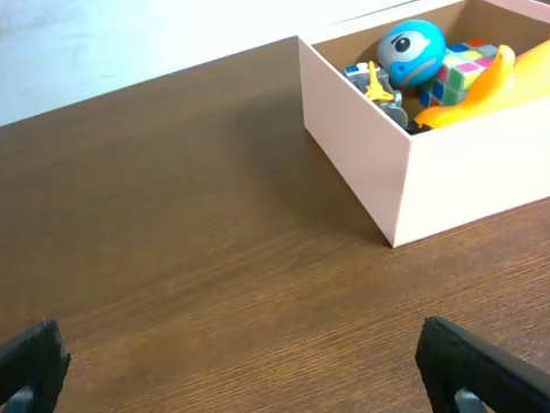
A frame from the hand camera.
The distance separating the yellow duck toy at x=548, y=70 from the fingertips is 30.6cm.
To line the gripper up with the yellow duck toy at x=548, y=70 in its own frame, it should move 21.7cm right and 4.4cm up.
